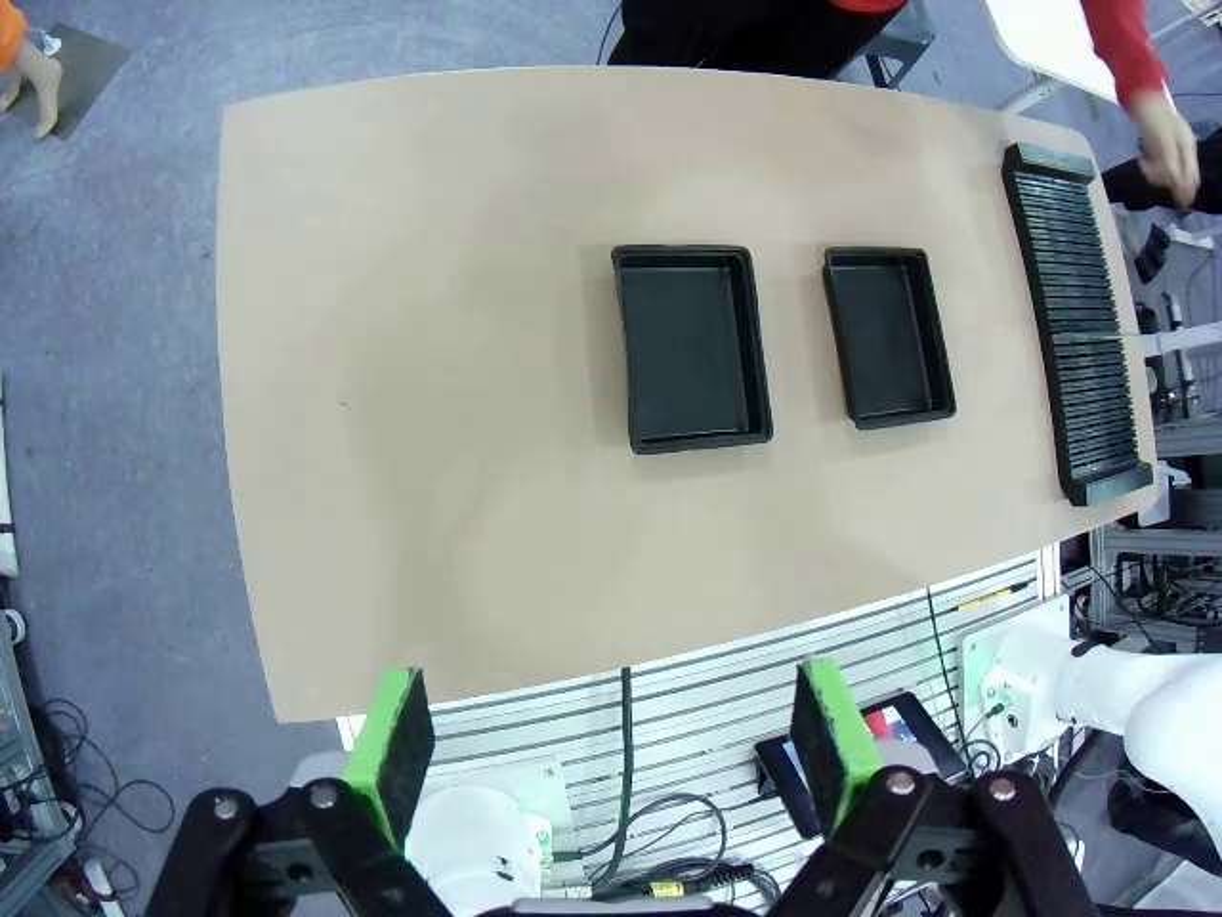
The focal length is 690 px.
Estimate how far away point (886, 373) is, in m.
0.698
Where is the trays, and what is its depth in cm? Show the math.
Pixel: (692, 346)
Endpoints: (683, 246), (702, 448)
Span in pixels = √((702 − 683)² + (448 − 246)²) = 203 px
Real span ≈ 19.1 cm
Depth = focal length × real span ÷ span in pixels = 690 × 19.1 ÷ 203 = 64.9 cm
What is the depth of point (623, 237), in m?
0.633
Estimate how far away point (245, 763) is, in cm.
130.9
